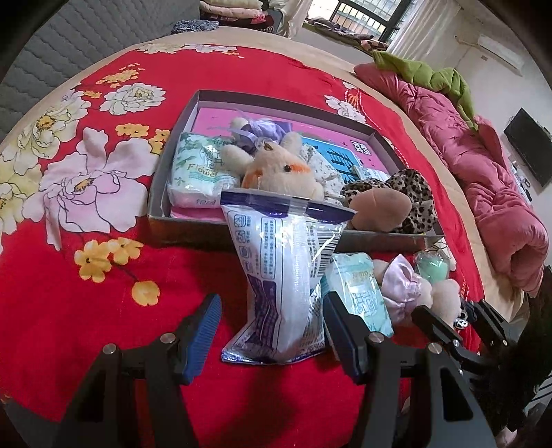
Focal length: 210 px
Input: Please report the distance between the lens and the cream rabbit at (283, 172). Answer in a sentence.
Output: Looking through the camera, the cream rabbit at (283, 172) is about 13.4 cm away.
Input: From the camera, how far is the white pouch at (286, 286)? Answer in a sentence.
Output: Looking through the camera, the white pouch at (286, 286) is about 10.1 cm away.
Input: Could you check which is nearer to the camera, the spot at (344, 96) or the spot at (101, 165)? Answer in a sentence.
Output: Of the spot at (344, 96) and the spot at (101, 165), the camera is closer to the spot at (101, 165).
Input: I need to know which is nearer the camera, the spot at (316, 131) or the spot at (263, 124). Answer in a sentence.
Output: Of the spot at (263, 124) and the spot at (316, 131), the one nearer the lens is the spot at (263, 124).
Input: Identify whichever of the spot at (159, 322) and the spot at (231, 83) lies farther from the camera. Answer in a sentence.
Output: Given the spot at (159, 322) and the spot at (231, 83), the farther one from the lens is the spot at (231, 83).
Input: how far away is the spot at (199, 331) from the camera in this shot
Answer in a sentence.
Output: Judging by eye, the spot at (199, 331) is 8.2 cm from the camera.
